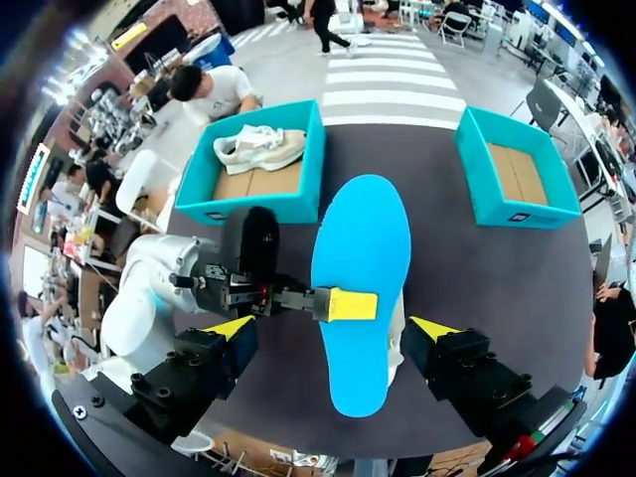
Q: From where the camera stands, is pixel <378, 310> or pixel <214, 173> closer?
A: Pixel <378, 310>.
Q: Say the depth of pixel <245, 224>. I need it in cm. Round it.
A: Approximately 18 centimeters.
Q: Which would the camera see as farther away: pixel <164, 176> or pixel <471, 357>?
A: Pixel <164, 176>.
Q: Could you tell me how far apart pixel <164, 176> and pixel <378, 310> really are? I need it in cm. Round it.
A: Approximately 282 centimeters.
Q: What's the distance between pixel <471, 357> and pixel <214, 173>? I need it in cm. Round it.
A: Approximately 73 centimeters.
Q: Check whether the distance from the camera to pixel <209, 310> is below 9.4 centimeters.
A: No.
